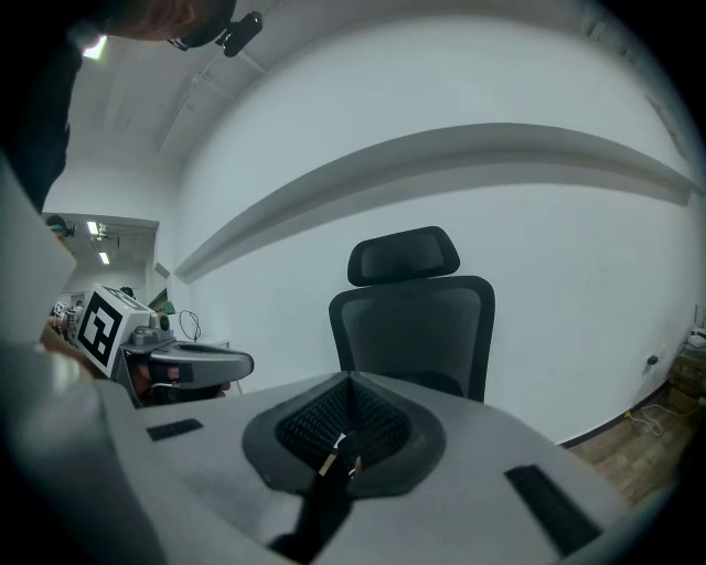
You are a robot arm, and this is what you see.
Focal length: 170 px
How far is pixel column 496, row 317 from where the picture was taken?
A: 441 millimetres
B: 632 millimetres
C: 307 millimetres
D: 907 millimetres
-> A
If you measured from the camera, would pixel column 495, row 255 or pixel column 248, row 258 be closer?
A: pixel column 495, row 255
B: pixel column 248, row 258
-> A
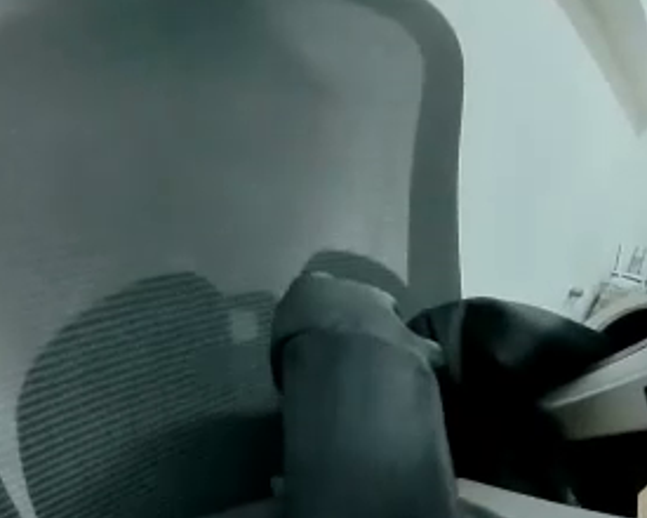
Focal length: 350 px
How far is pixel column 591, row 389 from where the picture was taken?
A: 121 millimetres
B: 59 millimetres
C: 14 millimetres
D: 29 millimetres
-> A
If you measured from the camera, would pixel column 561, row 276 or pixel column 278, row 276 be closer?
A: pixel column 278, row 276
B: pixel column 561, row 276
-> A
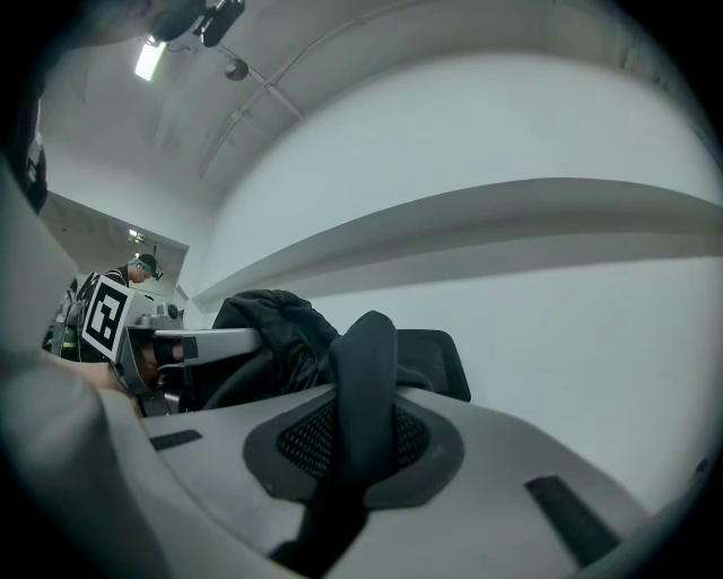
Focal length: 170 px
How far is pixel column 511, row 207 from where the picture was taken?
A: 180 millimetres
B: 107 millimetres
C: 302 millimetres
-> C
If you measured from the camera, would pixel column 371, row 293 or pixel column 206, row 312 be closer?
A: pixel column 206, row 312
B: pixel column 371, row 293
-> B
